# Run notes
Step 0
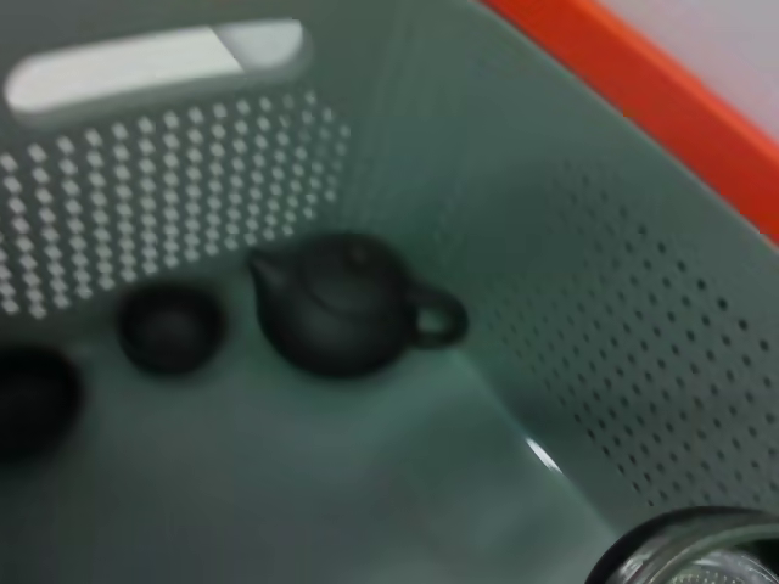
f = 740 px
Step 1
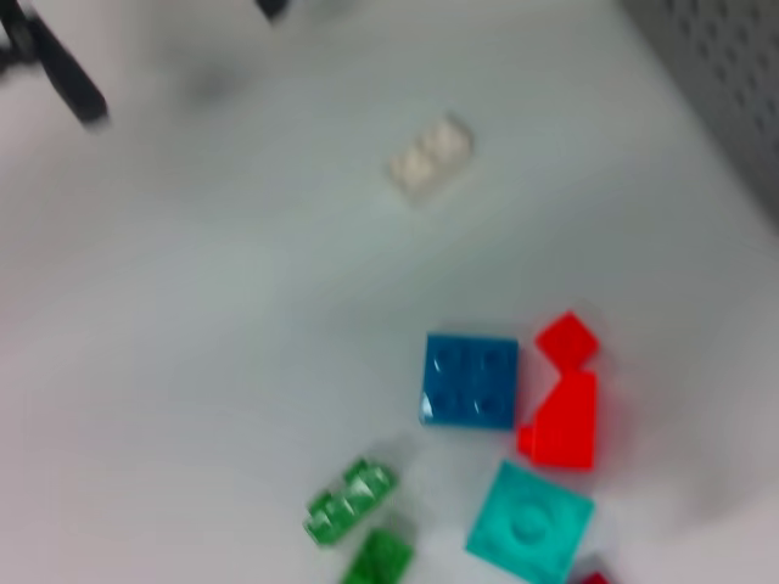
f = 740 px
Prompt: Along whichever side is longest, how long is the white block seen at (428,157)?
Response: 37 millimetres

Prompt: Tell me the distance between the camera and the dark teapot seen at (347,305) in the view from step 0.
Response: 337 millimetres

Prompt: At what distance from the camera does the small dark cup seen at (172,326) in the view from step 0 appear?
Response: 344 millimetres

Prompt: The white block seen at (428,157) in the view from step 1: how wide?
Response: 19 millimetres

